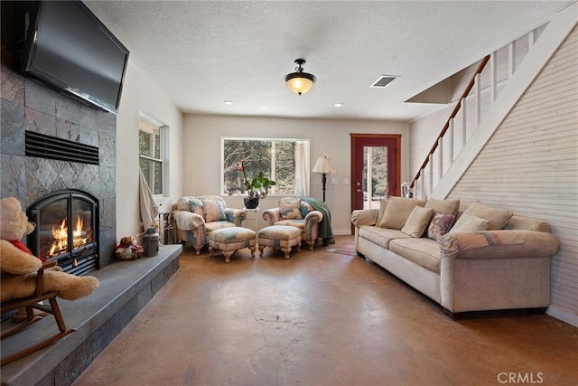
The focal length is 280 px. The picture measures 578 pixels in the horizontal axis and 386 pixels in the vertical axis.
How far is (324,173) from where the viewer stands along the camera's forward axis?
5.68 meters

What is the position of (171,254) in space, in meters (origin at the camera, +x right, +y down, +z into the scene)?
(-1.29, 0.67, 3.04)

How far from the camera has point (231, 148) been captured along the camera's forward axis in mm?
5758

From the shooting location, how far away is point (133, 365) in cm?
162

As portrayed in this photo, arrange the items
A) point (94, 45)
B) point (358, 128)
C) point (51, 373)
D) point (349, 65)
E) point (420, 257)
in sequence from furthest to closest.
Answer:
point (358, 128) → point (349, 65) → point (420, 257) → point (94, 45) → point (51, 373)

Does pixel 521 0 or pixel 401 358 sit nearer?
pixel 401 358

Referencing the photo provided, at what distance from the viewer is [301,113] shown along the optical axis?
5402 mm

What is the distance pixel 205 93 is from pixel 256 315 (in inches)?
130

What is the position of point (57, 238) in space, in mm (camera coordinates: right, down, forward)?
(-1700, 331, 2039)

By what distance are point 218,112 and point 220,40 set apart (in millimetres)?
2782

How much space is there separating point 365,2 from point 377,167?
4344mm

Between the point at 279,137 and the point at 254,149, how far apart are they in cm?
58

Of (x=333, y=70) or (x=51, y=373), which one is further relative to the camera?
(x=333, y=70)

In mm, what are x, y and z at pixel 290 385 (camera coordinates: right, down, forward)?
(7, 1008, 1457)

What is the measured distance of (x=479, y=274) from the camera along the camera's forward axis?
217 centimetres

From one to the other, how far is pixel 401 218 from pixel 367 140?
2816mm

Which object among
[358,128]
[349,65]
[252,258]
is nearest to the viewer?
[349,65]

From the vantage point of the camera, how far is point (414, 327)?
206 centimetres

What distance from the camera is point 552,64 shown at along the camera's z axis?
228 cm

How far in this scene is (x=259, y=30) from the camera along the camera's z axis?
2465 millimetres

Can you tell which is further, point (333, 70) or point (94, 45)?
point (333, 70)

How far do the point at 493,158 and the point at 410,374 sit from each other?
7.73 ft

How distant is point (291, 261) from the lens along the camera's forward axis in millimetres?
3826
